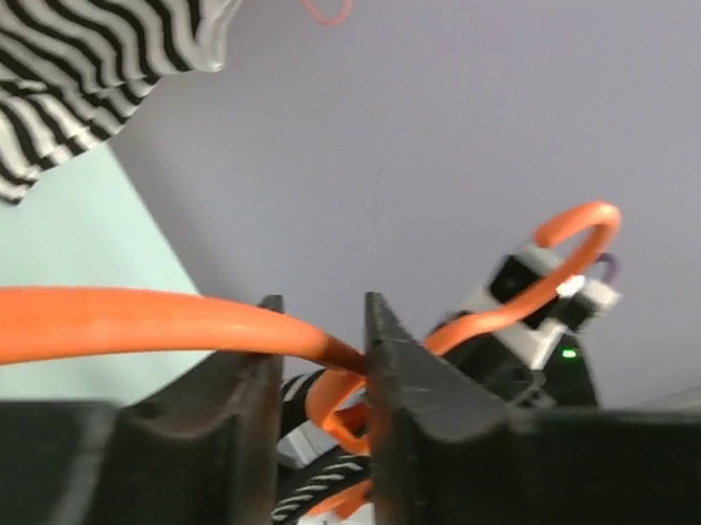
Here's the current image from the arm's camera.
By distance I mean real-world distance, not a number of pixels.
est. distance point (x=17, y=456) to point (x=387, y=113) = 69.3 cm.
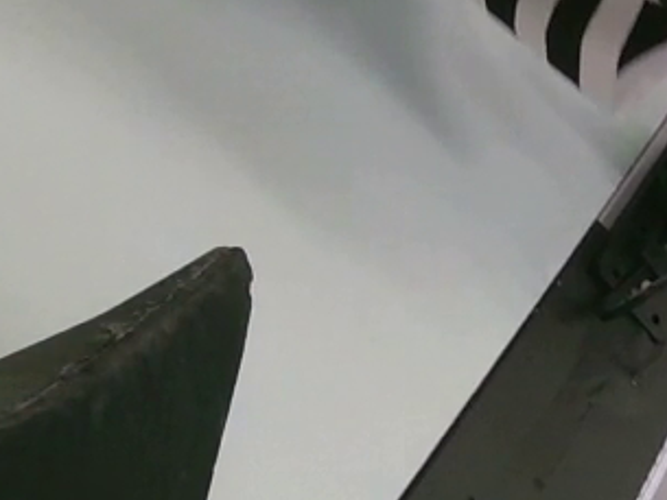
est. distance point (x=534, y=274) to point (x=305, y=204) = 14.5 cm.
